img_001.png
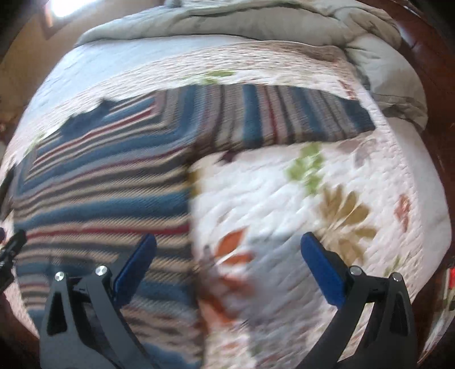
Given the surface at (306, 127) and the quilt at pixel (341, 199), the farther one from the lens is the surface at (306, 127).
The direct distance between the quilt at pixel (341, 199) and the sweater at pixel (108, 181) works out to 13 inches.
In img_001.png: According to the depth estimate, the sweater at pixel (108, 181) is 8 inches from the camera.
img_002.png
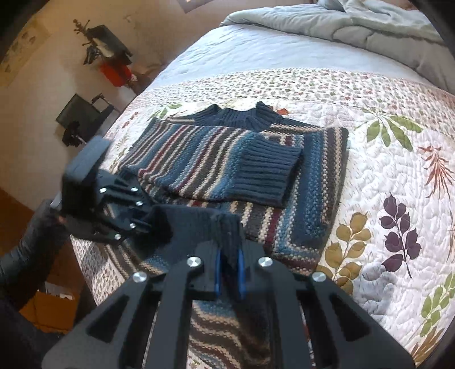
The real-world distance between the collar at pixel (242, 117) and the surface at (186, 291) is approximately 13 inches.
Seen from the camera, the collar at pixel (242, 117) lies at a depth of 13 inches.
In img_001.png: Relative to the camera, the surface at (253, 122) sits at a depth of 10 inches.
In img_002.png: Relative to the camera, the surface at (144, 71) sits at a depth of 68 inches.
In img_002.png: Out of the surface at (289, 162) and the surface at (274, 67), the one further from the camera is the surface at (274, 67).
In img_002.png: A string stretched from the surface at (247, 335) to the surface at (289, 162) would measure 8 inches.
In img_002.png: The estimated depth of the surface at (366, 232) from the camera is 6 inches.
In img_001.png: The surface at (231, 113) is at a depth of 11 inches.
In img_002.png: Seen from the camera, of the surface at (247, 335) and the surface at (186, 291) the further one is the surface at (247, 335).
